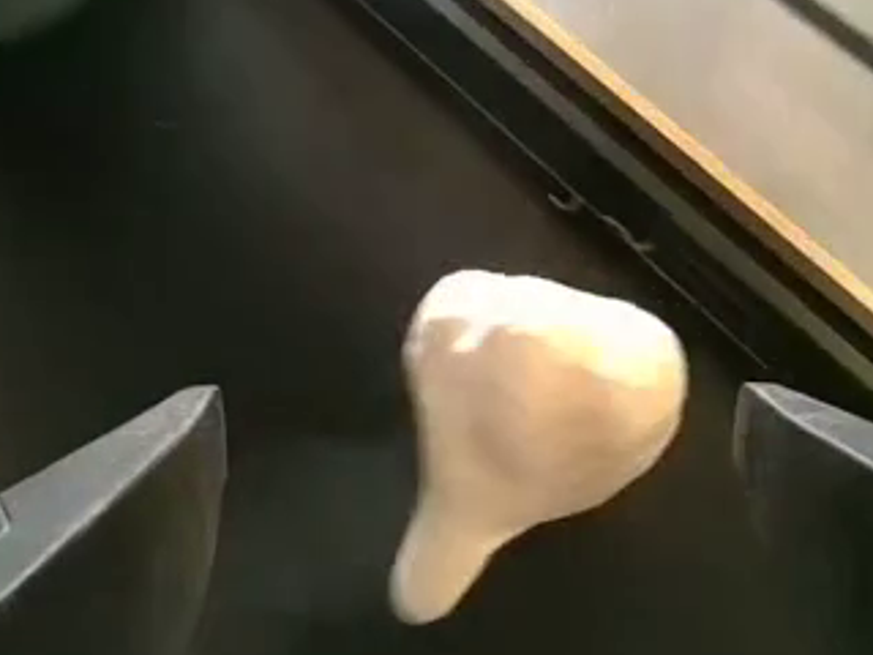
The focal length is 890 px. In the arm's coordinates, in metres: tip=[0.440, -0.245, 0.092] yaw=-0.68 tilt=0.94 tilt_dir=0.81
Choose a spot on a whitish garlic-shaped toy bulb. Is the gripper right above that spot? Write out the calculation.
Whitish garlic-shaped toy bulb: pixel (530, 427)
Going straight down, the gripper lands at: (419, 582)
Error right in the image ~ 0.016 m
Error up in the image ~ 0.020 m
Image right, in the arm's axes = (cos(yaw), sin(yaw)) = (cos(-0.68), sin(-0.68)) = (0.778, -0.629)
Image up, in the arm's axes = (-sin(yaw), cos(yaw)) = (0.629, 0.778)
Move = error right * image right + error up * image up = 0.016 * (0.778, -0.629) + 0.020 * (0.629, 0.778) = (0.025, 0.005) m
Target = tip + move = (0.440, -0.245) + (0.025, 0.005) = (0.465, -0.240) m
Length of the move = sqrt(0.025**2 + 0.005**2) = 0.025 m
Lined up (within 0.02 m)? 0.025 >= 0.02, so no
